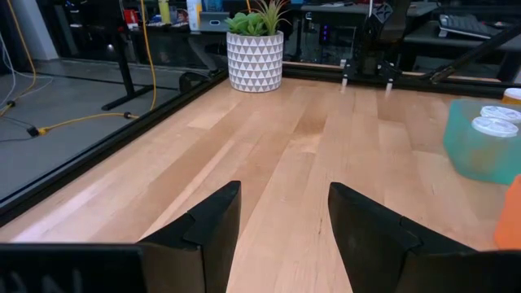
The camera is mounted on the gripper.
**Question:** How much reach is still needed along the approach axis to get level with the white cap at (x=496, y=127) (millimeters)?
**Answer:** 215 millimeters

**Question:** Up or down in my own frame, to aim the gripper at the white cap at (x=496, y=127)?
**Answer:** down

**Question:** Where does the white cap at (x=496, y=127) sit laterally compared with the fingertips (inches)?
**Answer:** 10.9 inches right

